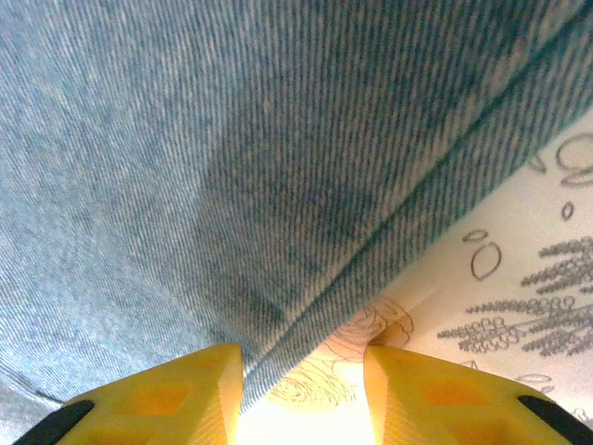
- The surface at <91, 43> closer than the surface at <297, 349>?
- Yes
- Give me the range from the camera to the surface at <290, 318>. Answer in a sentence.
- Relative to the camera, the surface at <290, 318> sits at a depth of 8.5cm.
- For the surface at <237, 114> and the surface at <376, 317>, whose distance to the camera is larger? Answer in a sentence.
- Seen from the camera, of the surface at <237, 114> and the surface at <376, 317> the further one is the surface at <376, 317>.
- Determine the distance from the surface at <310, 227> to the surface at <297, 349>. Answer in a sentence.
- The estimated distance from the surface at <297, 349> to the surface at <310, 227> is 3.8cm.
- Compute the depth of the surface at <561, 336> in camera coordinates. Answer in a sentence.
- The photo places the surface at <561, 336> at a depth of 7.1cm.
